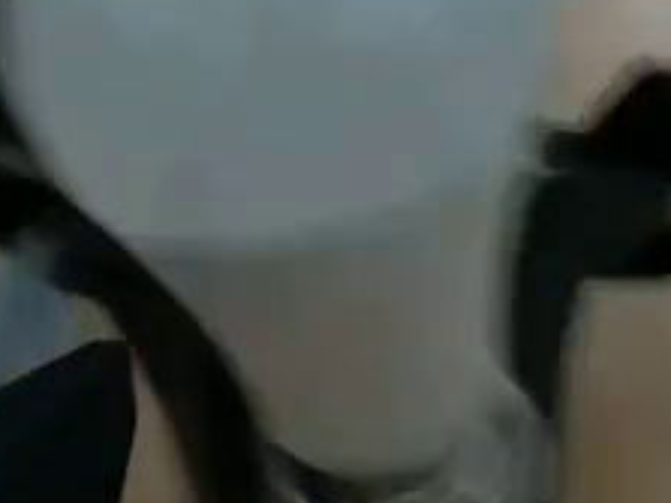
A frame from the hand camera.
pixel column 362, row 453 distance to camera: 117 mm
true distance pixel column 61, row 465 to pixel column 124, row 414: 20 mm
viewer distance to pixel column 124, row 414: 109 mm
farther object (pixel column 61, row 465 | pixel column 127, row 329): pixel column 127, row 329
depth at pixel column 173, row 393: 163 mm
pixel column 657, row 492 camera depth: 219 mm
pixel column 654, row 212 camera range: 174 mm
